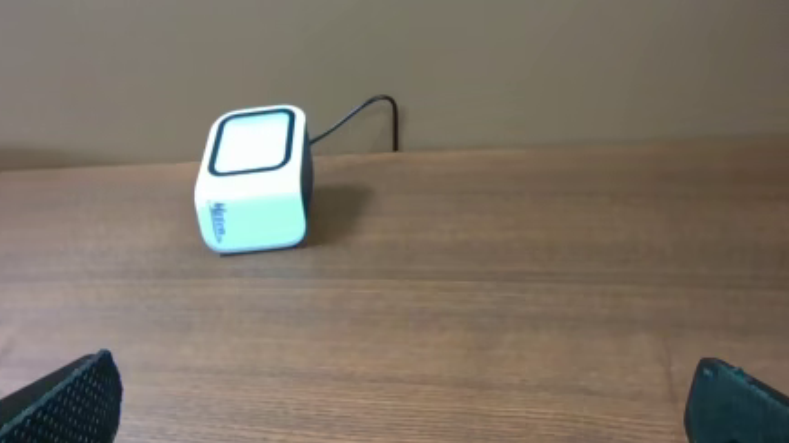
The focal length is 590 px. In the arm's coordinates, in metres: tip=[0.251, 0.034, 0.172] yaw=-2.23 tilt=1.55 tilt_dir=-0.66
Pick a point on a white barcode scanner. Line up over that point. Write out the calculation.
White barcode scanner: at (253, 186)
Spot straight below the gripper: below the picture
Gap right in the picture ~ -0.142 m
Gap up in the picture ~ 0.356 m
Picture right, in the arm's axes = (cos(yaw), sin(yaw)) = (cos(-2.23), sin(-2.23)) = (-0.612, -0.790)
Picture up, in the arm's axes = (-sin(yaw), cos(yaw)) = (0.790, -0.612)
Move = gap right * picture right + gap up * picture up = -0.142 * (-0.612, -0.790) + 0.356 * (0.790, -0.612) = (0.368, -0.106) m
Goal = tip + move = (0.251, 0.034) + (0.368, -0.106) = (0.619, -0.072) m
Distance to move = sqrt(0.368**2 + (-0.106)**2) = 0.383 m
Lined up before the move (within 0.02 m)? 0.383 >= 0.02, so no
